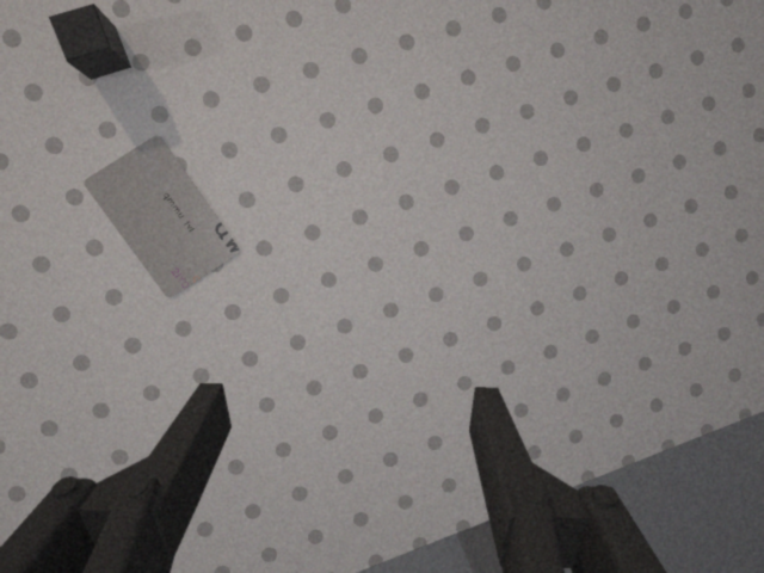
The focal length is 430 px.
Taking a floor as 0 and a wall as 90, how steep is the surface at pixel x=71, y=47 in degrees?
0°
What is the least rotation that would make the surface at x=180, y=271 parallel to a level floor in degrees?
0°
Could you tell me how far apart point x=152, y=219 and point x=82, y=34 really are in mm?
102 millimetres
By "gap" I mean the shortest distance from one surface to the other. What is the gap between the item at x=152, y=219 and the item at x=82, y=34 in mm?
41 millimetres
